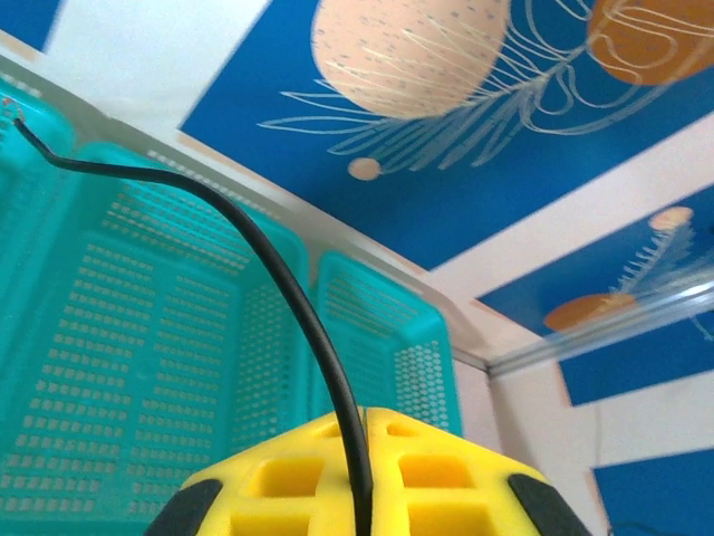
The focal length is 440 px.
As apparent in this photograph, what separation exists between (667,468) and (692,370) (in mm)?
168

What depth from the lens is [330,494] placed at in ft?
0.198

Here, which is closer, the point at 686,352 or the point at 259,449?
the point at 259,449

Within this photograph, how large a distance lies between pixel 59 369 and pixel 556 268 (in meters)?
0.670

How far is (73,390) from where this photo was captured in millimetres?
392

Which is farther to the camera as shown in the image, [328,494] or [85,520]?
[85,520]

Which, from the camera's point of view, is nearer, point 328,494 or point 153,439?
point 328,494

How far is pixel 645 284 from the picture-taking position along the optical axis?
0.755 metres

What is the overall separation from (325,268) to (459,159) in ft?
0.688

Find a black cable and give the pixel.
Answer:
[285, 285]

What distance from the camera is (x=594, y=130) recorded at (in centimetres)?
48.1

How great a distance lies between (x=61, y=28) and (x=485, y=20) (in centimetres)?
36.5

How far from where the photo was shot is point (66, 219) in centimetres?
35.8

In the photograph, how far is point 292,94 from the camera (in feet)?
1.418

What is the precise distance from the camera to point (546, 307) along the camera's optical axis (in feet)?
2.653

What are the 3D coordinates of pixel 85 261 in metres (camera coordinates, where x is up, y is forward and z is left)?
(0.006, 0.448, 0.281)

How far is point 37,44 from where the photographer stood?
0.381 m

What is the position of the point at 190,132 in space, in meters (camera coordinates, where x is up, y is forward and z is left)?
(0.143, 0.463, 0.178)
